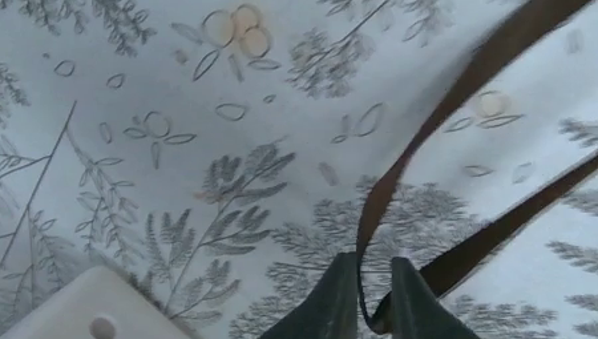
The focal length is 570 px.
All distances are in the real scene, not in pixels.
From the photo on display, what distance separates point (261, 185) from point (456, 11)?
0.075 metres

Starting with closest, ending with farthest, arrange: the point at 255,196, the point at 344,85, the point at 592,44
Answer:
the point at 592,44, the point at 344,85, the point at 255,196

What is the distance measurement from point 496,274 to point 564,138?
48 mm

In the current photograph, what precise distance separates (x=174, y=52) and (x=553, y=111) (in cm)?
10.0

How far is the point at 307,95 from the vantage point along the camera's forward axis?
0.505 ft

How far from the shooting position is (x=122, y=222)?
0.640 ft

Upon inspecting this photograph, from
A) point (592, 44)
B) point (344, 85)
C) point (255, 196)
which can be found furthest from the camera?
point (255, 196)

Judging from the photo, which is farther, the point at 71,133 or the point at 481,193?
the point at 71,133

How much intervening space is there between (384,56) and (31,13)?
0.097m

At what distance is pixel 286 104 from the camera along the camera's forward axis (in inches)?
6.18

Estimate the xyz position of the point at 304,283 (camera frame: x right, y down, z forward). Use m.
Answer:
(0.002, 0.037, 0.186)

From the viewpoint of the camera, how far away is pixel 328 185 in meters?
0.165

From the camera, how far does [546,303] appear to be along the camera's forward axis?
0.534 ft

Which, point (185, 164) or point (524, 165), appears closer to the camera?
point (524, 165)

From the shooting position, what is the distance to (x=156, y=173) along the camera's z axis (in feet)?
0.595

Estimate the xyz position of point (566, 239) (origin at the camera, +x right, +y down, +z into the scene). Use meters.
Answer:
(0.075, 0.020, 0.151)

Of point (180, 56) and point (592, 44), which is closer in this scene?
point (592, 44)

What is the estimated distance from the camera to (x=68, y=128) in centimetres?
18.3

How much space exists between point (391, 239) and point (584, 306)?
6.2cm

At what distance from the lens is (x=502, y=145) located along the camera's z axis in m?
0.144

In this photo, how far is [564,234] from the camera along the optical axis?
15.0 centimetres

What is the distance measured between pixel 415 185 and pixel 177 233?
0.264ft

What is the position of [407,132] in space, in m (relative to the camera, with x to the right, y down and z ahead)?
(0.029, -0.010, 0.150)
